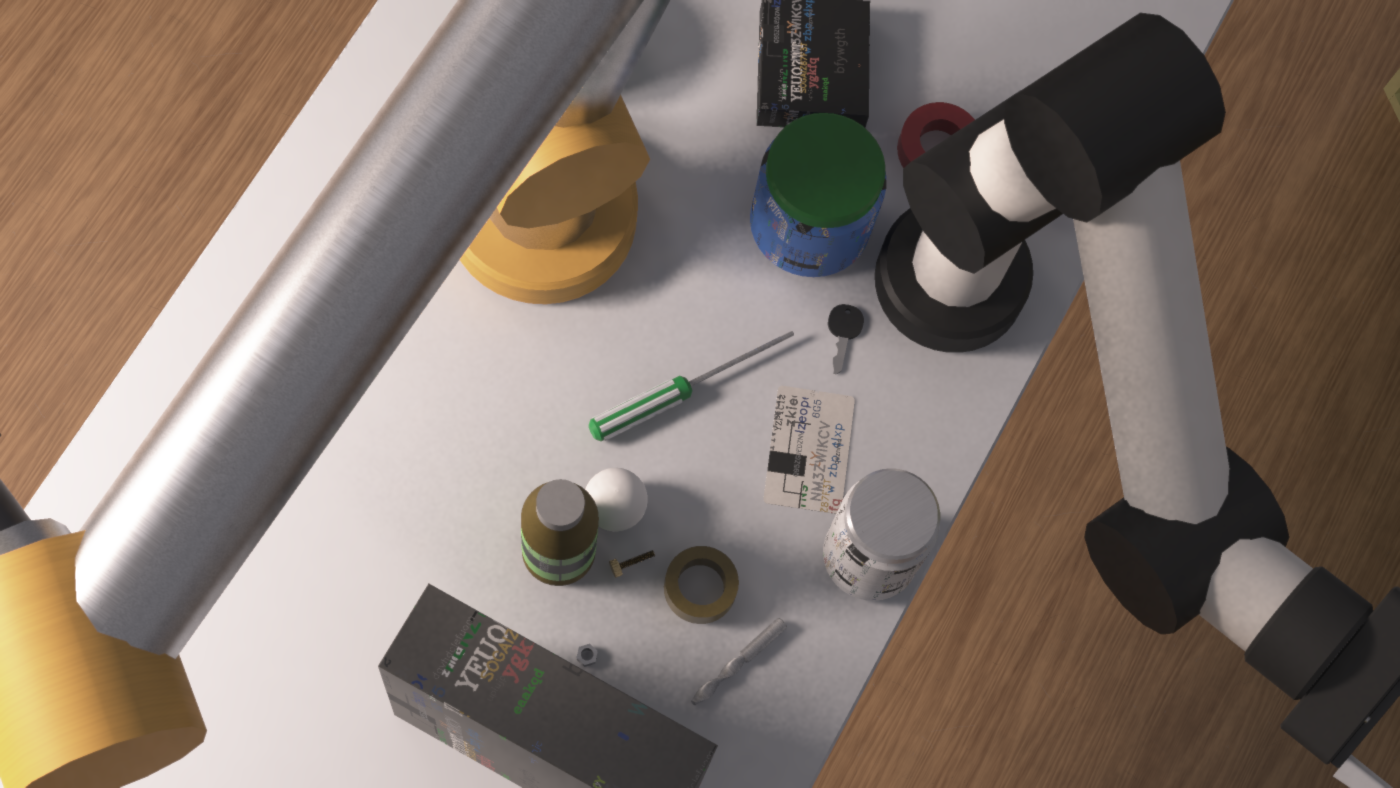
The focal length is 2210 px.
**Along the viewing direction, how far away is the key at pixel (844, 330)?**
155 cm.

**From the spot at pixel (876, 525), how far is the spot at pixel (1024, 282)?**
Somewhere around 24 cm.

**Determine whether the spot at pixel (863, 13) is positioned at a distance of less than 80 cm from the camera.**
no

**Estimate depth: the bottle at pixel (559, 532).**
Depth: 139 cm.

